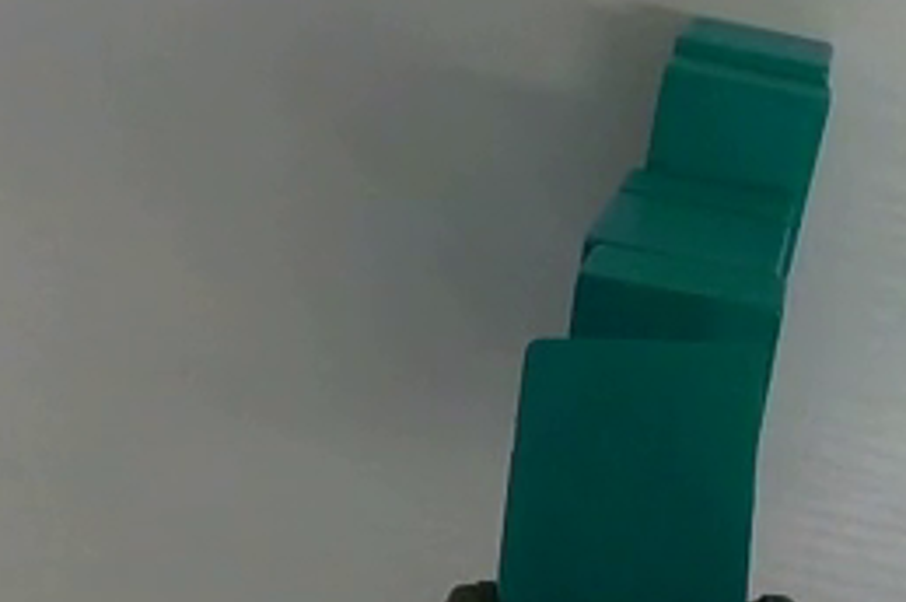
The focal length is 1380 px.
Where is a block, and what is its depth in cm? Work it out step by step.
Pixel: (638, 432)
Opposite edges: (508, 483), (752, 508)
Size in the image = √((752 − 508)² + (508 − 483)²) = 245 px
Physical size ≈ 2.6 cm
Depth = focal length × physical size / size in the image = 1380 × 2.6 / 245 = 14.6 cm
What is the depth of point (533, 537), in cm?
14.3
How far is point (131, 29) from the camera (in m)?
0.25
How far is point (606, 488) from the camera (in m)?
0.14
